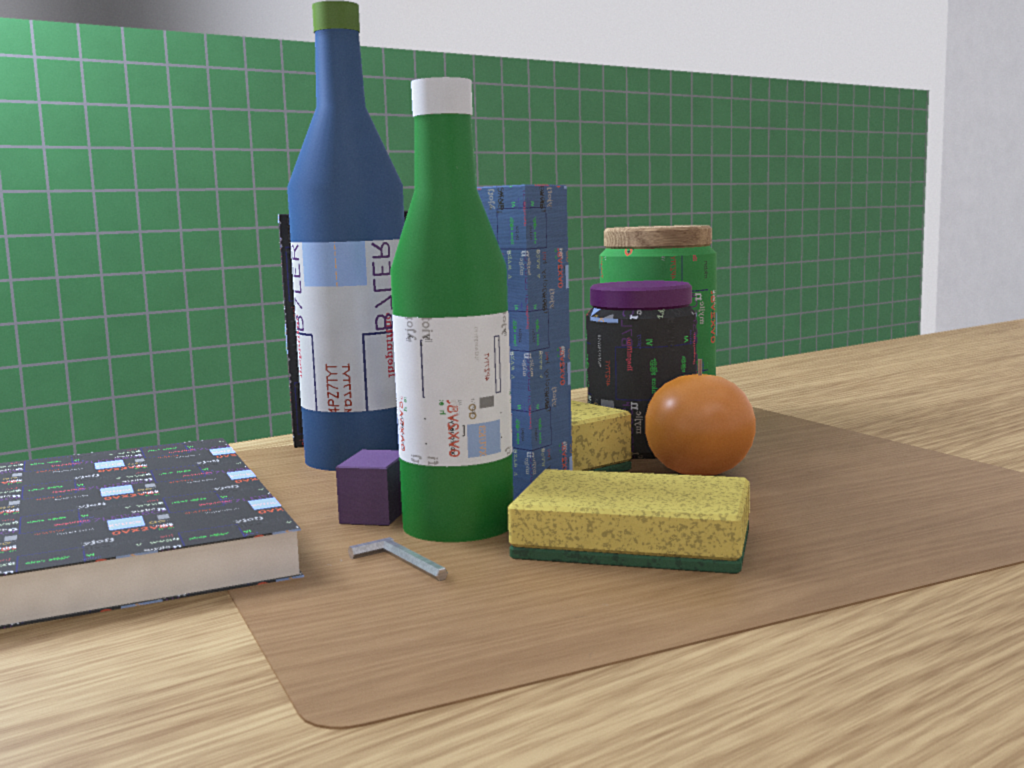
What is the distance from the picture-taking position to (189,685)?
370 millimetres

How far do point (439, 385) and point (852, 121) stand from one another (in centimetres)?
142.7

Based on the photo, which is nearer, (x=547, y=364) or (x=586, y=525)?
(x=586, y=525)

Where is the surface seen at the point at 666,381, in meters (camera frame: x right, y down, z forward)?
(0.101, -0.002, 0.669)

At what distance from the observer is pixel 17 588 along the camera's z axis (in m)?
0.427

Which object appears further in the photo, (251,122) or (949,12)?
(949,12)

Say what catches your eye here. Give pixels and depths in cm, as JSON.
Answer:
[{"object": "hex key", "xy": [399, 554], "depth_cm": 49.2}, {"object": "jar", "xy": [638, 347], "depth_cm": 66.4}]

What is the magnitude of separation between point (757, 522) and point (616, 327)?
0.591 ft

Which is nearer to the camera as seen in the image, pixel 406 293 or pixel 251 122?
pixel 406 293

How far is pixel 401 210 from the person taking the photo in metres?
0.675

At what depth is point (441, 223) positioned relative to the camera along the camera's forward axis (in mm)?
501

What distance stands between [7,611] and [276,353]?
0.754m

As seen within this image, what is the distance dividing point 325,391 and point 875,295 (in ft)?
4.559

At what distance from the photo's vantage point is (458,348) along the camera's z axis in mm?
504

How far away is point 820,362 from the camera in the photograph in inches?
42.69

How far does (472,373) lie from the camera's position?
0.508 metres

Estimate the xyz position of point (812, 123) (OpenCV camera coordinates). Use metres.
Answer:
(0.490, -0.424, 1.660)

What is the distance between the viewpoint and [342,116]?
2.142ft
